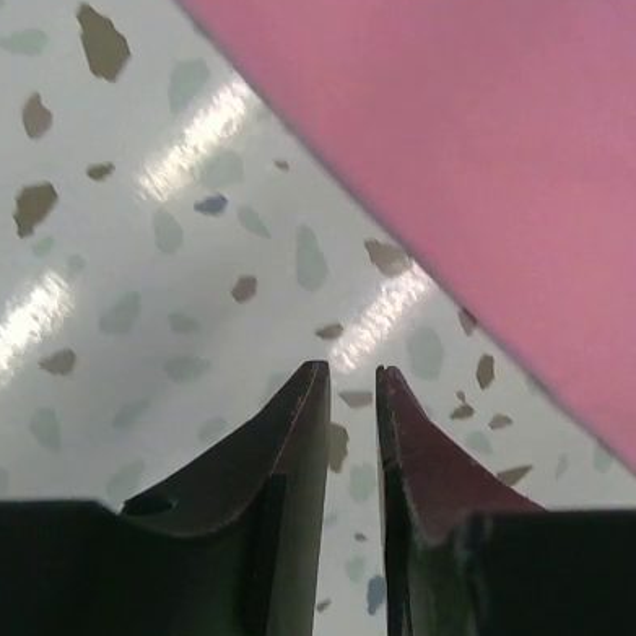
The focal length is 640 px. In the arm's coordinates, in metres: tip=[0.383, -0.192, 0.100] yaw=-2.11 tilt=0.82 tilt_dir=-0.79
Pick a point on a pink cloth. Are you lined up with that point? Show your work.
Pink cloth: at (576, 78)
Where the gripper would land if lowered vertically: (298, 322)
Offset right in the picture ≈ 0.116 m
Offset up in the picture ≈ 0.098 m
Picture right, in the arm's axes = (cos(yaw), sin(yaw)) = (cos(-2.11), sin(-2.11)) = (-0.513, -0.858)
Picture up, in the arm's axes = (-sin(yaw), cos(yaw)) = (0.858, -0.513)
Move = offset right × picture right + offset up × picture up = 0.116 × (-0.513, -0.858) + 0.098 × (0.858, -0.513) = (0.025, -0.150) m
Goal = tip + move = (0.383, -0.192) + (0.025, -0.150) = (0.408, -0.342) m
Length of the move = √(0.025² + (-0.150)²) = 0.152 m
Lined up (within 0.02 m)? 0.152 ≥ 0.02, so no
